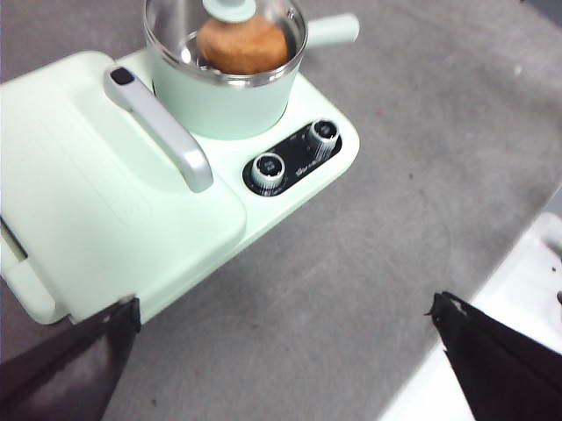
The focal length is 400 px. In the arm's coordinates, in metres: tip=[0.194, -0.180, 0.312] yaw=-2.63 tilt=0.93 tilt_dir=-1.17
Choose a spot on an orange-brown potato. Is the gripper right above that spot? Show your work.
Orange-brown potato: at (248, 47)
Where the gripper would land: (242, 411)
Offset right in the picture ≈ -0.020 m
Offset up in the picture ≈ 0.310 m
Picture right, in the arm's axes = (cos(yaw), sin(yaw)) = (cos(-2.63), sin(-2.63)) = (-0.872, -0.490)
Picture up, in the arm's axes = (-sin(yaw), cos(yaw)) = (0.490, -0.872)
Move = offset right × picture right + offset up × picture up = -0.020 × (-0.872, -0.490) + 0.310 × (0.490, -0.872) = (0.169, -0.261) m
Target = tip + move = (0.194, -0.180) + (0.169, -0.261) = (0.363, -0.441) m
Distance to move = √(0.169² + (-0.261)²) = 0.311 m
Lined up (within 0.02 m)? 0.311 ≥ 0.02, so no
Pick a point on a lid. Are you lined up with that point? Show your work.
Lid: at (110, 225)
Where the gripper would land: (242, 411)
Offset right in the picture ≈ -0.124 m
Offset up in the picture ≈ 0.129 m
Picture right, in the arm's axes = (cos(yaw), sin(yaw)) = (cos(-2.63), sin(-2.63)) = (-0.872, -0.490)
Picture up, in the arm's axes = (-sin(yaw), cos(yaw)) = (0.490, -0.872)
Move = offset right × picture right + offset up × picture up = -0.124 × (-0.872, -0.490) + 0.129 × (0.490, -0.872) = (0.171, -0.052) m
Target = tip + move = (0.194, -0.180) + (0.171, -0.052) = (0.365, -0.232) m
Distance to move = √(0.171² + (-0.052)²) = 0.179 m
Lined up (within 0.02 m)? 0.179 ≥ 0.02, so no
